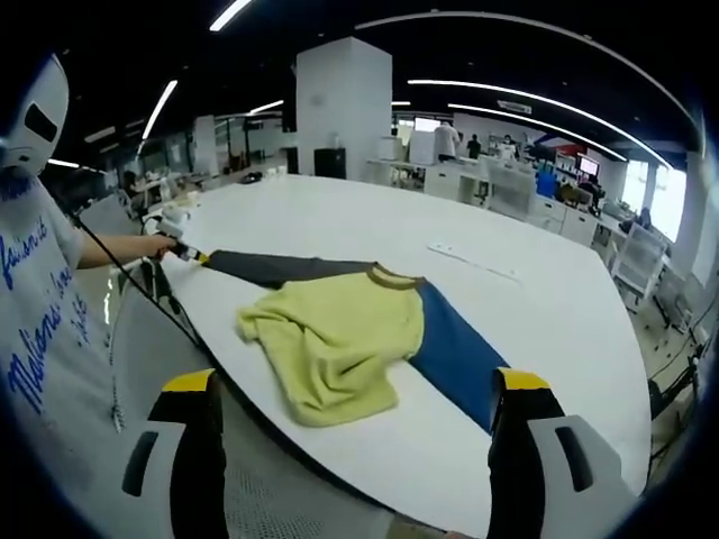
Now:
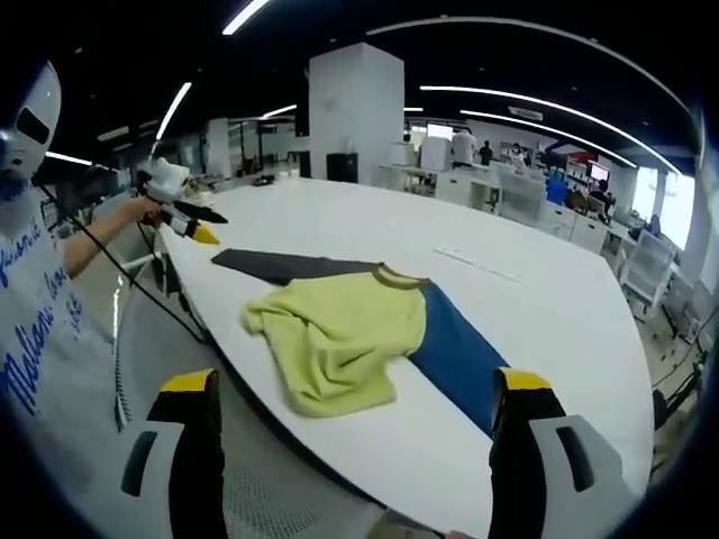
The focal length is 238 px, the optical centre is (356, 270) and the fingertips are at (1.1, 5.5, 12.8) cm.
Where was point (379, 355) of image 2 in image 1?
[378, 360]
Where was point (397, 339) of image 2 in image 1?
[396, 344]
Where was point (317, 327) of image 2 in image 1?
[314, 333]
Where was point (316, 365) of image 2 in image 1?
[316, 374]
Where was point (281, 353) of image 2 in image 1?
[278, 360]
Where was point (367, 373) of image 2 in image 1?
[368, 379]
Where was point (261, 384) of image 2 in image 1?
[259, 393]
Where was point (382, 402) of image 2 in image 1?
[384, 408]
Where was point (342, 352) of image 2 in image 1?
[341, 359]
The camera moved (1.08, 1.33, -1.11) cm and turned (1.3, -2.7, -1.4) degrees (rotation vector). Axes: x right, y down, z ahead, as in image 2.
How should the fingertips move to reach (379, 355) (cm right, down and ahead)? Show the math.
Match in image 1: (378, 360)
Lens distortion: too large to triangulate
Estimated depth ≈ 30.5 cm
Right of the camera ≈ 3.1 cm
Down from the camera ≈ 11.5 cm
From the fingertips = (right, down, depth) - fingertips = (3.1, 11.5, 30.5) - (1.1, 5.5, 12.8) = (2.0, 6.0, 17.7) cm
Would closing now pinch that exact spot? no
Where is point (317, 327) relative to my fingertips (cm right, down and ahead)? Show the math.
Match in image 1: (314, 333)
Lens distortion: small
With the camera's turn undone = (314, 333) rotated by (-1.3, 2.7, 1.4) degrees = (324, 337)
Parallax in y = 337 - 327 = 10 px
Pixels from centre = 337 - 270 = 67 px
Depth = (focal length * move down - pixels from centre * move ahead) / parallax = (238 * 1.33 - 67 * (-1.11)) / 10 = (316.54 - (-74.37)) / 10 = 390.91 / 10 = 39.1 cm
Right of the camera ≈ -6.6 cm
Down from the camera ≈ 9.7 cm
From the fingertips = (right, down, depth) - fingertips = (-6.6, 9.7, 39.1) - (1.1, 5.5, 12.8) = (-7.7, 4.2, 26.3) cm
Would closing now pinch that exact spot? no
